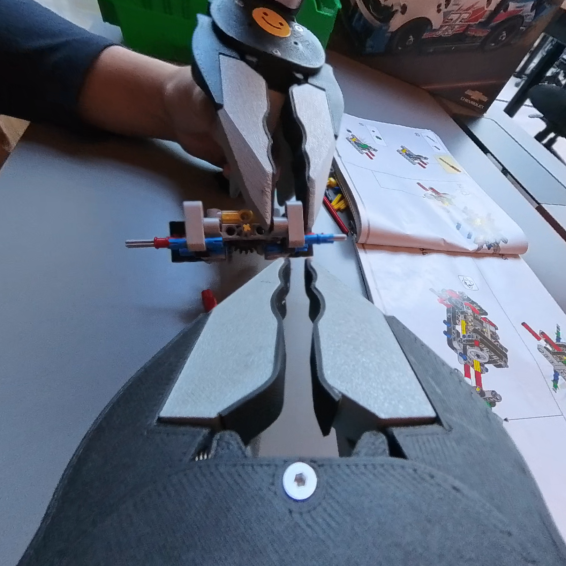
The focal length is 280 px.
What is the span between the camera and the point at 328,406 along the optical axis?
0.071m

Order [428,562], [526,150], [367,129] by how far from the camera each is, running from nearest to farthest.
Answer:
[428,562] → [367,129] → [526,150]

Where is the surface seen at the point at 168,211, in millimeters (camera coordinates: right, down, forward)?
(-96, -61, 247)

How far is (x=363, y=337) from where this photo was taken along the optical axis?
85 mm

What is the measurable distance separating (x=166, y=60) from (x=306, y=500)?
0.534 meters

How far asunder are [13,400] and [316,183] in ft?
0.629

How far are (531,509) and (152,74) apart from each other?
327mm

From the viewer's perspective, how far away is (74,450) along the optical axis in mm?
143

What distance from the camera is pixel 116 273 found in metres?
0.203

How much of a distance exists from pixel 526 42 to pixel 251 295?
0.679m

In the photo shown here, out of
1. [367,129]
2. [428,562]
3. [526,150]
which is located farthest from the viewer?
[526,150]

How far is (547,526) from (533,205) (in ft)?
1.549

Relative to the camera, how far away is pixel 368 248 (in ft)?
0.840

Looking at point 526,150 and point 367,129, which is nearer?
point 367,129

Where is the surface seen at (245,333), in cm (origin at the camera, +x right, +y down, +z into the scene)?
(-1.1, 1.6, 8.8)

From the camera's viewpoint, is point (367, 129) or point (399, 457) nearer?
point (399, 457)

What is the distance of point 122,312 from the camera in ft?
0.616

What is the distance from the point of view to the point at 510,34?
1.492 feet

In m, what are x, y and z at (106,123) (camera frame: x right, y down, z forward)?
(-0.161, -0.147, 0.272)

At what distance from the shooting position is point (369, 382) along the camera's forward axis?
7.1 centimetres

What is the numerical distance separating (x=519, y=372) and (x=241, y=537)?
247 millimetres

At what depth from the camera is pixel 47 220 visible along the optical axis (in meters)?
0.221
